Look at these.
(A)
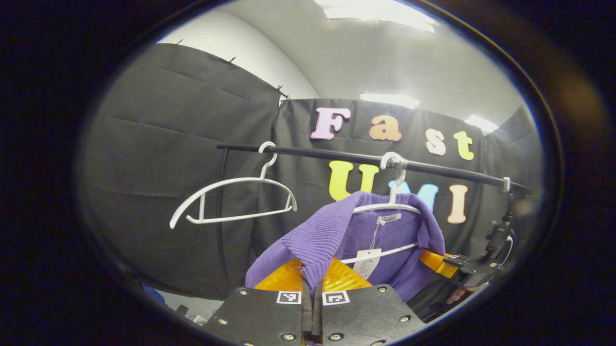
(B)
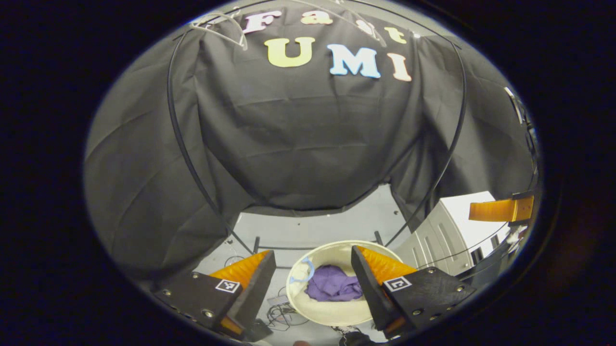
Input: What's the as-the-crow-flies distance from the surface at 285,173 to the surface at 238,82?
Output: Just about 78.3 cm.
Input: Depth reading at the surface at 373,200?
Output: 129.9 cm from the camera.
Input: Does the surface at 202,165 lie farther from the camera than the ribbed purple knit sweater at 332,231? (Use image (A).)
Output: yes
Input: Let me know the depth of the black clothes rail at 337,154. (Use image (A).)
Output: 28.5 cm, roughly.
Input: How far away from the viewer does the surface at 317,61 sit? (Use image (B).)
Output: About 69.0 cm.
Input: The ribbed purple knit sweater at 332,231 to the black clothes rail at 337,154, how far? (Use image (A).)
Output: Roughly 17.8 cm in a straight line.
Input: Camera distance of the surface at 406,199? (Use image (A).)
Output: Roughly 24.3 cm from the viewpoint.
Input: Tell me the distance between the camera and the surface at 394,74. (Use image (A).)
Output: It's roughly 159.6 cm from the lens.
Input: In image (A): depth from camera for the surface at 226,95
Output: About 88.0 cm from the camera.
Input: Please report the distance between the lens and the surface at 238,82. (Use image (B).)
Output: Approximately 71.6 cm.
